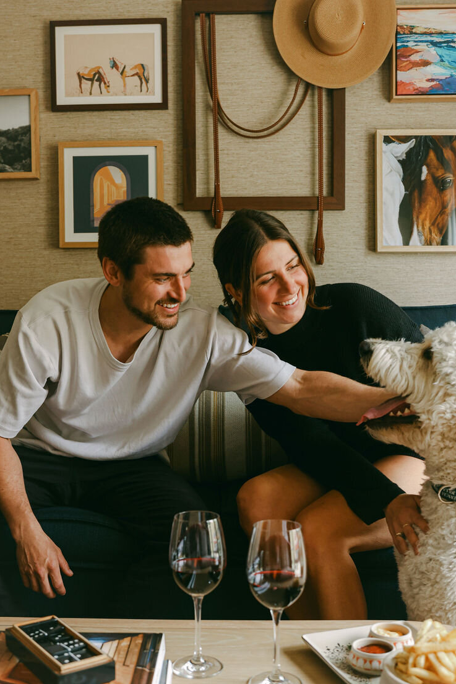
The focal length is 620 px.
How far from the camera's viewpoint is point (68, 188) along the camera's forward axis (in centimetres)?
262

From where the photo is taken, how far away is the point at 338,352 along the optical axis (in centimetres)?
180

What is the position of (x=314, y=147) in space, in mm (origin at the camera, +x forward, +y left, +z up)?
(2584, -351, 788)

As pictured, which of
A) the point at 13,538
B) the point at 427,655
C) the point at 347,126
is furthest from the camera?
the point at 347,126

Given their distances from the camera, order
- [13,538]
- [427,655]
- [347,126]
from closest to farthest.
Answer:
1. [427,655]
2. [13,538]
3. [347,126]

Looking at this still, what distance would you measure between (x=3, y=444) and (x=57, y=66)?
1708mm

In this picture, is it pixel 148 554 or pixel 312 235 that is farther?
pixel 312 235

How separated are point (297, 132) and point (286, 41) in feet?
1.13

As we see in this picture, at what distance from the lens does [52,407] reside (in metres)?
1.78

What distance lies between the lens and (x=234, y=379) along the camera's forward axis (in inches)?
66.8

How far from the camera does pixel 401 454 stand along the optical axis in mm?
1693

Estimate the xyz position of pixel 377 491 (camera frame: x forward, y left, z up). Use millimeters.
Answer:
(1494, -366, -366)

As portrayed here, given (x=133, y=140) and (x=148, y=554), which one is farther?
(x=133, y=140)

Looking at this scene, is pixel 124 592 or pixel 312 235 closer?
pixel 124 592

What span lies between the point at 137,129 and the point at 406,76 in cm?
111

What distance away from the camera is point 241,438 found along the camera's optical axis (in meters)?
2.16

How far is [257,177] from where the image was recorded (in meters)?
2.60

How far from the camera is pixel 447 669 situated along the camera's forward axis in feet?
2.28

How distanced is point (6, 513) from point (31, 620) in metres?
0.72

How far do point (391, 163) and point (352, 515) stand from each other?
1568 millimetres

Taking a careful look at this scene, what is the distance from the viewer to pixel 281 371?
5.32 ft

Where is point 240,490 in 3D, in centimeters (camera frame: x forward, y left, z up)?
(171, -4, -41)

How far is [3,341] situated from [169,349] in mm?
727
